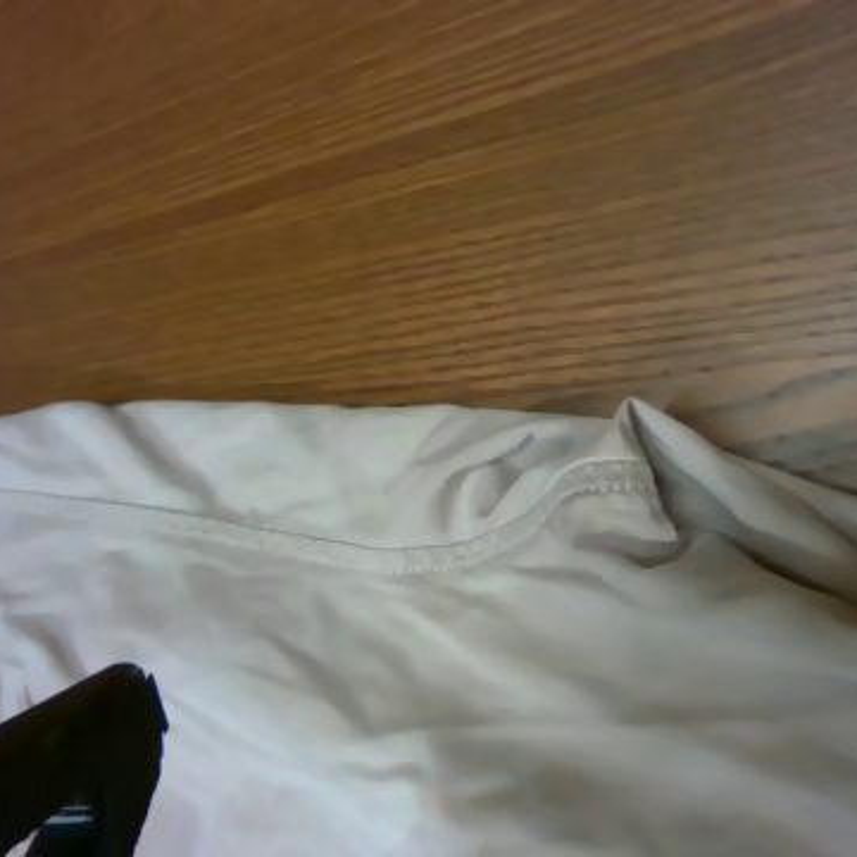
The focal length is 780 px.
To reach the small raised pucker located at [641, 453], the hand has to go right.
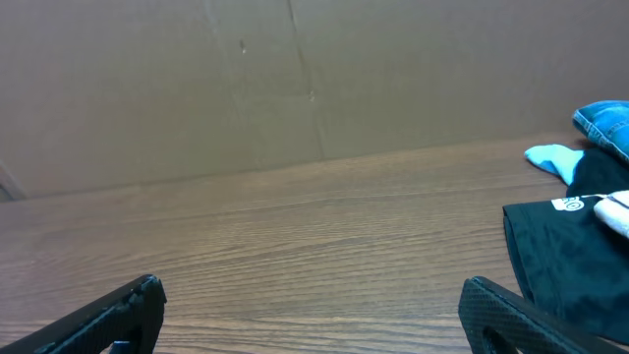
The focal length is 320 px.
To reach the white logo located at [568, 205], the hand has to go right.
